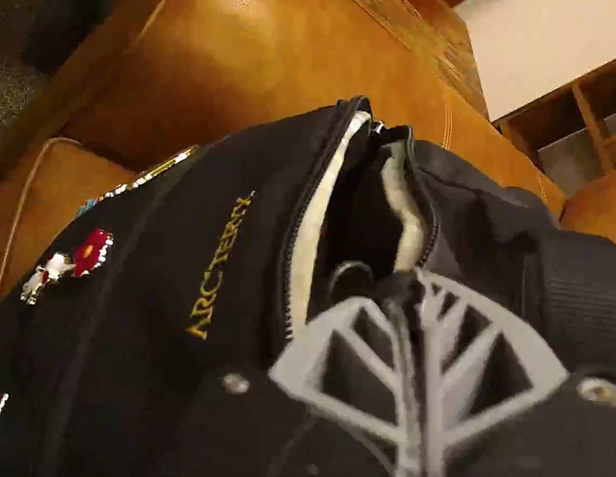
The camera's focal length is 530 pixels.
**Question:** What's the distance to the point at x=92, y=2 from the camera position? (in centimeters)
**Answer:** The camera is 99.0 cm from the point at x=92, y=2.

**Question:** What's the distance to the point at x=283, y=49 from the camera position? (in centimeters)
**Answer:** Roughly 44.4 cm.

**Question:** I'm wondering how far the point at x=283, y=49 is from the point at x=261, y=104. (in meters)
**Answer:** Roughly 0.053 m.

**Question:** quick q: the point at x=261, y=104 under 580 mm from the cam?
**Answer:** Yes

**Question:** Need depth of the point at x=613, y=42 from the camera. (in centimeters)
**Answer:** The depth is 184.3 cm.

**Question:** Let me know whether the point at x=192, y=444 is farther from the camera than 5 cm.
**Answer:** Yes

